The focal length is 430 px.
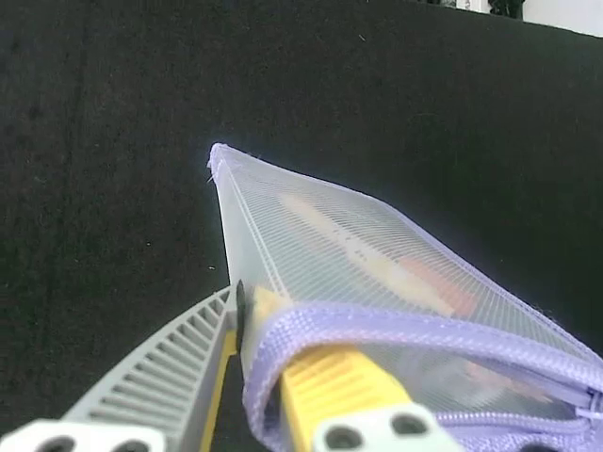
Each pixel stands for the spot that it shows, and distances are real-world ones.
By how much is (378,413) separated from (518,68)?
357 millimetres

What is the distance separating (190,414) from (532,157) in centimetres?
34.3

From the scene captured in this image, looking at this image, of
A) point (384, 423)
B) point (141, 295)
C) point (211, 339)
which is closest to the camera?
point (384, 423)

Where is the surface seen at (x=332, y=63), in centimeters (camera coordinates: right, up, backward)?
(3.2, 11.9, -32.8)

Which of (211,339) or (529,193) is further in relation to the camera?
(529,193)

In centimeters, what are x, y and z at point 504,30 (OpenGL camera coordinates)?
(17.5, 15.4, -35.0)

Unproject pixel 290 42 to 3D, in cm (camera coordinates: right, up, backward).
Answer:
(0.0, 13.4, -32.5)

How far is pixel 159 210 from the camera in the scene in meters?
0.295

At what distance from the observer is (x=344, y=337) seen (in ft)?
0.331

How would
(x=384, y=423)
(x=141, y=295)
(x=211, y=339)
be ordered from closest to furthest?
(x=384, y=423) → (x=211, y=339) → (x=141, y=295)

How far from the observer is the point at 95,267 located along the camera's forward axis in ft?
0.932

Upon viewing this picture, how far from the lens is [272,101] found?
0.317m

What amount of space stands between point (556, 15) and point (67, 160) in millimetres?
973

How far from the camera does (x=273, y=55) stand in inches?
12.68

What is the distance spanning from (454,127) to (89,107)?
0.270 m

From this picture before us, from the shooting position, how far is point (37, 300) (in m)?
0.276

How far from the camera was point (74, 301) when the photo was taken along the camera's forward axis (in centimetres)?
27.9

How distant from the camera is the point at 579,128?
34.8cm

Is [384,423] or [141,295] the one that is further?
[141,295]

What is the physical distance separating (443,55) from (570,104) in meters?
0.114

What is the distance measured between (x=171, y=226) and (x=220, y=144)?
67 mm

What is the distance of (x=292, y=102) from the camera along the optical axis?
0.319 meters

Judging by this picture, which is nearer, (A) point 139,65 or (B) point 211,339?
(B) point 211,339
